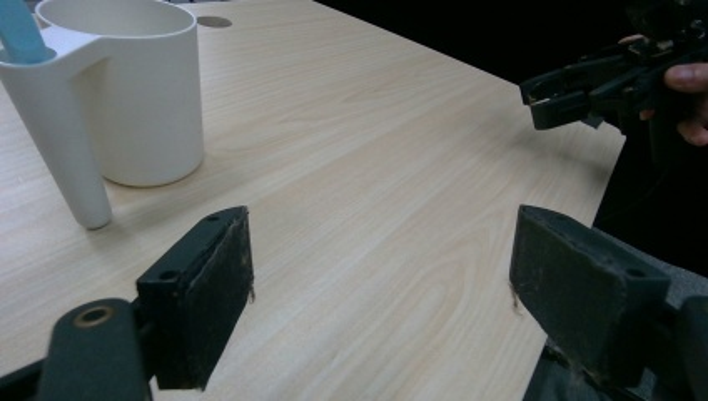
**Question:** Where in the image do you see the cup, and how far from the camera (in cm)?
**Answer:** <132, 92>, 19.0 cm

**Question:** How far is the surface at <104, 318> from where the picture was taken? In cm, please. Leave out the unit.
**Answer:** 6.1

